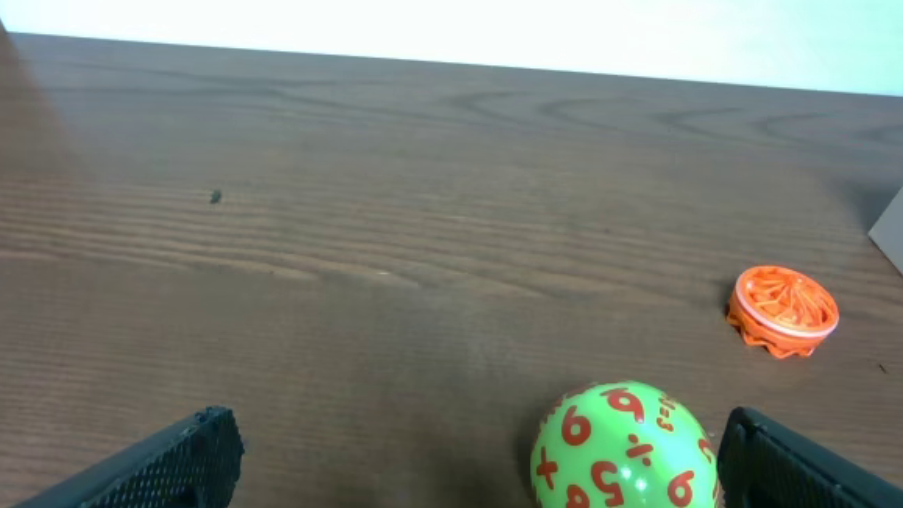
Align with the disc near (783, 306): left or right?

right

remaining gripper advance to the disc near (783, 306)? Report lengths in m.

0.158 m

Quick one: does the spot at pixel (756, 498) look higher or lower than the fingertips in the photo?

lower

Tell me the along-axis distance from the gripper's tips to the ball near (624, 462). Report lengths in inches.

1.7 in

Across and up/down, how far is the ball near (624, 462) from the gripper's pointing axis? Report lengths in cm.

right: 4.8 cm, down: 5.4 cm

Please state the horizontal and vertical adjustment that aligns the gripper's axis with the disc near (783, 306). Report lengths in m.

right: 0.166 m, down: 0.069 m

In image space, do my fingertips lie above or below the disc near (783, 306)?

below

